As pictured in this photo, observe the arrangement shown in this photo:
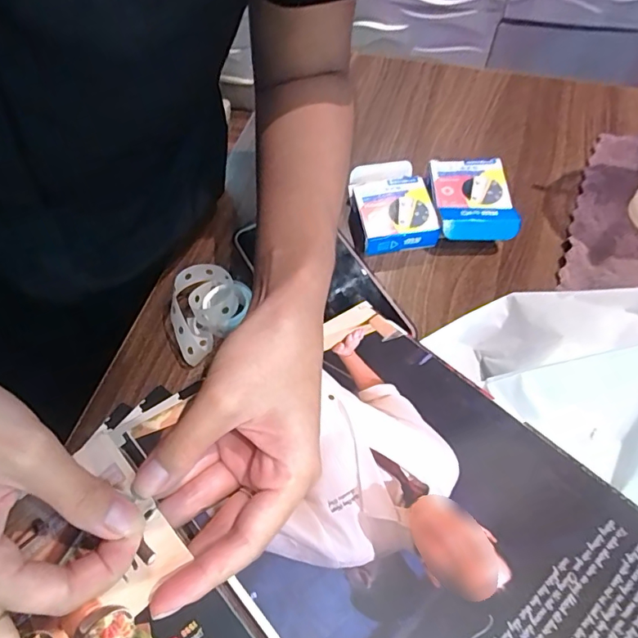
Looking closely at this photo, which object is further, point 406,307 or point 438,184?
point 438,184

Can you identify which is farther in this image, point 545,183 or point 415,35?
point 415,35

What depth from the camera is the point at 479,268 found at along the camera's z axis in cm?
40.4

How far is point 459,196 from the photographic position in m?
0.419

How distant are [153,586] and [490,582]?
0.510ft

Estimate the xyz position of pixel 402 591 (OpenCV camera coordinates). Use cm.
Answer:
(3.9, 12.8, 21.3)

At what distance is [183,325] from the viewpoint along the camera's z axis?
13.34 inches

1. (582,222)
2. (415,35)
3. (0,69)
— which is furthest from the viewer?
(415,35)

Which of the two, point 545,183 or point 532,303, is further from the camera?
point 545,183

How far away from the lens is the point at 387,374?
0.307 metres

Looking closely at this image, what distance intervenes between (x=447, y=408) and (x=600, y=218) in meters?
0.237

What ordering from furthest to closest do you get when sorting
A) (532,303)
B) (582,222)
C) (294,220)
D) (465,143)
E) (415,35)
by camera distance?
(415,35) > (465,143) > (582,222) > (532,303) > (294,220)

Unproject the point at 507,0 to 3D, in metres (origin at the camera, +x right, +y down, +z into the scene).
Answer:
(0.479, -0.818, 1.445)

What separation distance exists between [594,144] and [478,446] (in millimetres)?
335

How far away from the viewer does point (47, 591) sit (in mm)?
156

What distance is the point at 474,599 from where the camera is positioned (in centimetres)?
21.8

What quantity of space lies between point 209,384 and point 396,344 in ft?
0.535

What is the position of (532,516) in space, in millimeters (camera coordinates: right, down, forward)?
(112, 106, 254)

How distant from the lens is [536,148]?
1.595ft

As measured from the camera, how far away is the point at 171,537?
0.193 metres

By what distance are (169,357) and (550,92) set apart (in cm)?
44.8

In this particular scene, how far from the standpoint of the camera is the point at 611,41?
144.9cm

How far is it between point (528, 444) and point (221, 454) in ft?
0.596
